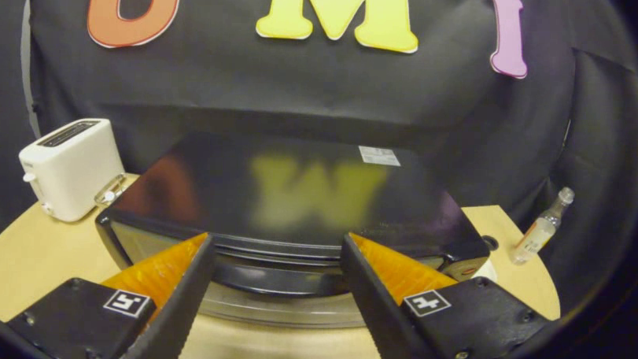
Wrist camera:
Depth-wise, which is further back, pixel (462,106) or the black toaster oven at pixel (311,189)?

That's pixel (462,106).

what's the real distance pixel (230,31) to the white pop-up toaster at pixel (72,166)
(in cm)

approx 43.7 centimetres

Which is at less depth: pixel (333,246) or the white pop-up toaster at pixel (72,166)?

It's pixel (333,246).

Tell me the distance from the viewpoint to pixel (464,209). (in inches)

Maybe 21.6 inches.

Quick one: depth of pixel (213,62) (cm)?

Looks like 43.1 centimetres.

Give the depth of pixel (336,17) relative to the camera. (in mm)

Estimated at 419 millimetres.

